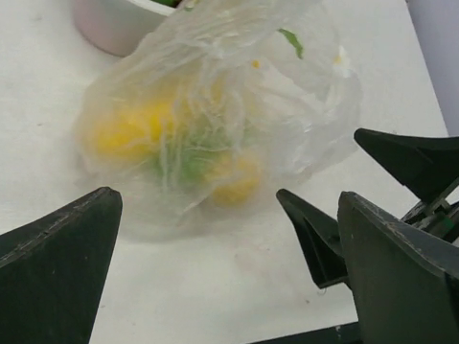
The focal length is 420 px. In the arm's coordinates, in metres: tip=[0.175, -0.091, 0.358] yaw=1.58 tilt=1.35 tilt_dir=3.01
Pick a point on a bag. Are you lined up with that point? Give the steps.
Bag: at (218, 114)
Going straight down, the gripper lands at: (65, 286)
Gap right in the picture ≈ 0.081 m
Gap up in the picture ≈ 0.141 m
Picture right, in the arm's axes = (cos(yaw), sin(yaw)) = (cos(1.58), sin(1.58)) = (-0.009, 1.000)
Picture up, in the arm's axes = (-sin(yaw), cos(yaw)) = (-1.000, -0.009)
Move = gap right × picture right + gap up × picture up = 0.081 × (-0.009, 1.000) + 0.141 × (-1.000, -0.009) = (-0.142, 0.080) m
Goal = tip + move = (0.175, -0.091) + (-0.142, 0.080) = (0.033, -0.011) m
Length of the move = √((-0.142)² + 0.080²) = 0.163 m
Lined up (within 0.02 m)? 0.163 ≥ 0.02, so no
